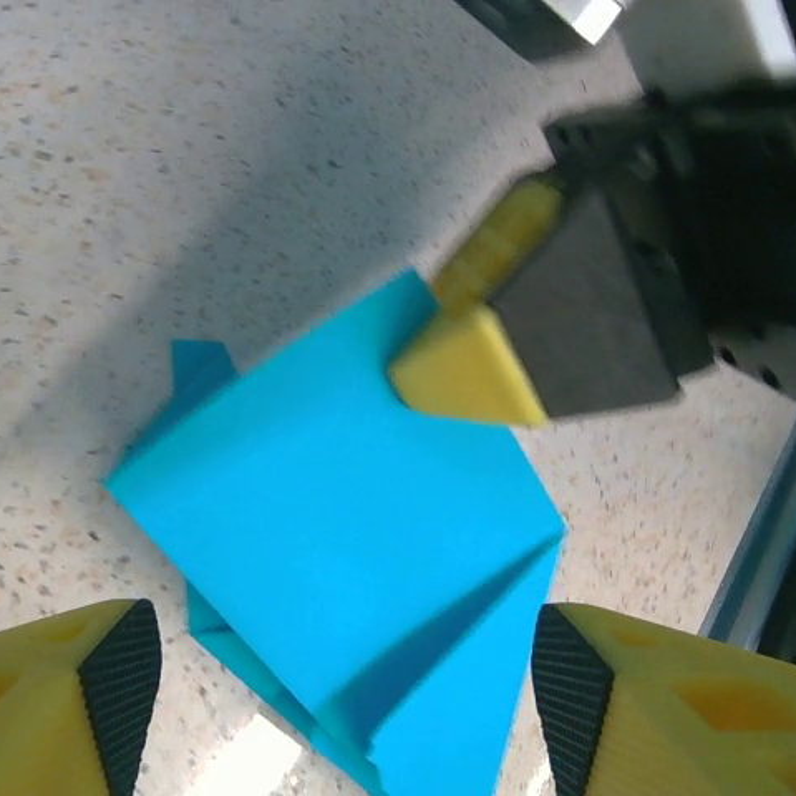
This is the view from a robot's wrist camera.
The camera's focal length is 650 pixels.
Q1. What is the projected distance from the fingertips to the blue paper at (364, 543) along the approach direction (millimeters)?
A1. The axial distance from the jaws to the blue paper at (364, 543) is 76 mm.

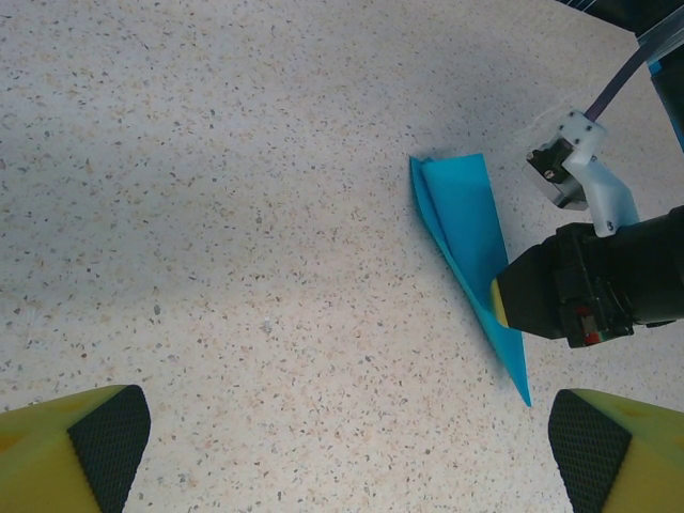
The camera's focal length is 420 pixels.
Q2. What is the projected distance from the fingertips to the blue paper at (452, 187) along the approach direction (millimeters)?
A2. The axial distance from the jaws to the blue paper at (452, 187) is 270 mm.

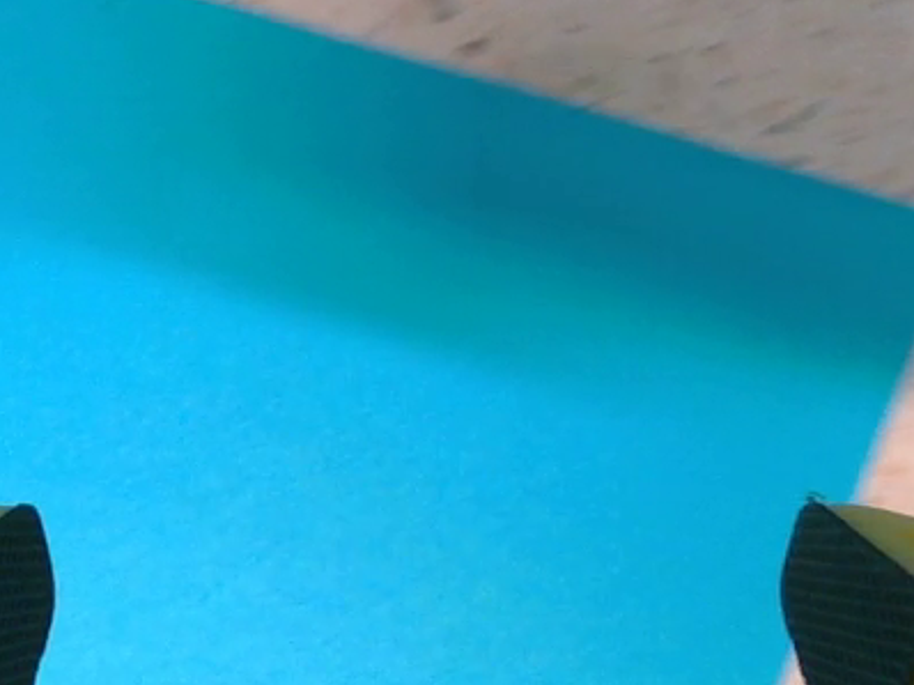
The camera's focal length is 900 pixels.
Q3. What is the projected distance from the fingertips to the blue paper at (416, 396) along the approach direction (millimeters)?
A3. The axial distance from the jaws to the blue paper at (416, 396) is 42 mm.

